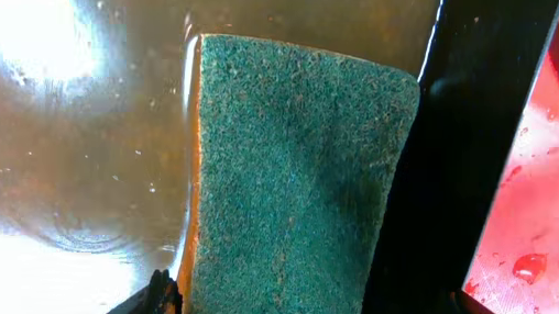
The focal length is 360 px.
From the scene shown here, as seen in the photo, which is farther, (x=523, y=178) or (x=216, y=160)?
(x=523, y=178)

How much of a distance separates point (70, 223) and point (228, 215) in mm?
49

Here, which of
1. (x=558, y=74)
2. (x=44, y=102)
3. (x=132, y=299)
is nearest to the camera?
(x=132, y=299)

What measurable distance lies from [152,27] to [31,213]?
6.4 centimetres

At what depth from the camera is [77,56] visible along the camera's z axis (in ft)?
0.327

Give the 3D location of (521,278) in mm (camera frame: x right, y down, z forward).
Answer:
(104, 52, 144)

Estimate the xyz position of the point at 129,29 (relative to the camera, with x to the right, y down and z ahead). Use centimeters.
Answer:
(-4.0, -3.5, 10.0)

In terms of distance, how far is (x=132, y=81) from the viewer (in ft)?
0.338

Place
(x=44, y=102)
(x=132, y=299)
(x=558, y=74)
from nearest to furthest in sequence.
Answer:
(x=132, y=299), (x=44, y=102), (x=558, y=74)

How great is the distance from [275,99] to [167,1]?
40 millimetres

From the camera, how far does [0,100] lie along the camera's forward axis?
99mm

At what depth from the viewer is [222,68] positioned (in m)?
0.095

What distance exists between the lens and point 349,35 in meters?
0.109

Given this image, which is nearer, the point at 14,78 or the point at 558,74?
the point at 14,78

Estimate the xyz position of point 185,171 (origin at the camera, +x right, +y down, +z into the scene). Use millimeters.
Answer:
(-28, 5, 111)

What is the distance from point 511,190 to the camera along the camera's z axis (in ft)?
0.435

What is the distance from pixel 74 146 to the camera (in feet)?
0.344

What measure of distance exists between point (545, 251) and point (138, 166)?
16.4 cm

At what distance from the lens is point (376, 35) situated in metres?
0.111

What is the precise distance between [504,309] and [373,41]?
0.129m

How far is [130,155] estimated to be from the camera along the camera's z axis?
0.108 meters

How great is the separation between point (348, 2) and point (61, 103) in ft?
0.283
